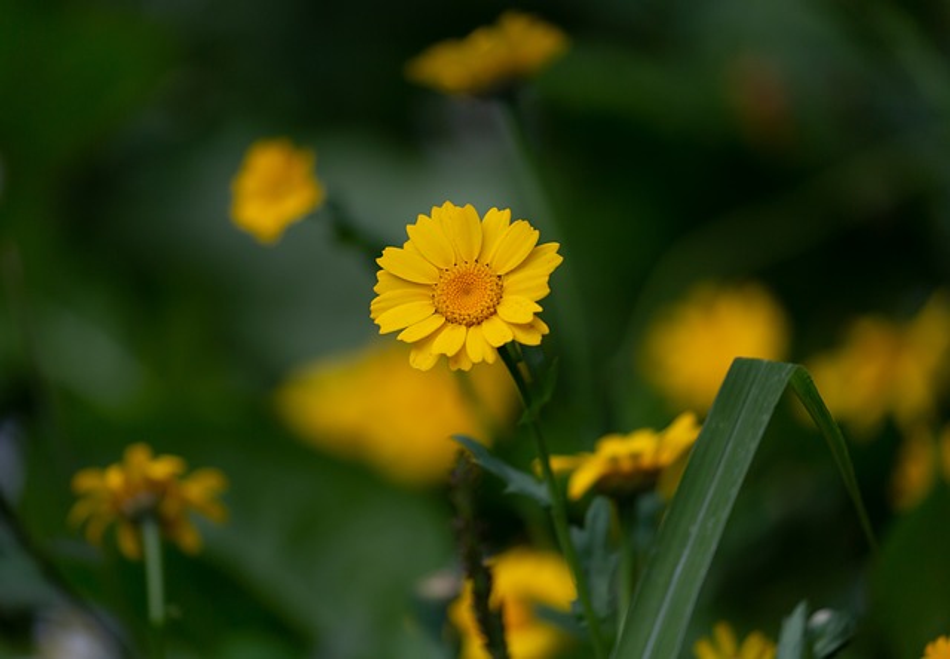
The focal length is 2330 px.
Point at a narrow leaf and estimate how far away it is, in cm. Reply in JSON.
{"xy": [506, 472], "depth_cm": 54.6}
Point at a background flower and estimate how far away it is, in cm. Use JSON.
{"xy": [275, 189], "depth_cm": 68.3}
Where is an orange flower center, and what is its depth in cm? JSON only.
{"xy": [468, 293], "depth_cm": 51.8}
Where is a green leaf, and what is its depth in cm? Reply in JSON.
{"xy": [597, 555], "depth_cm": 56.1}
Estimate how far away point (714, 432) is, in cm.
52.5
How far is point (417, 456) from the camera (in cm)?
92.5
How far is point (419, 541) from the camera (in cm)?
87.7
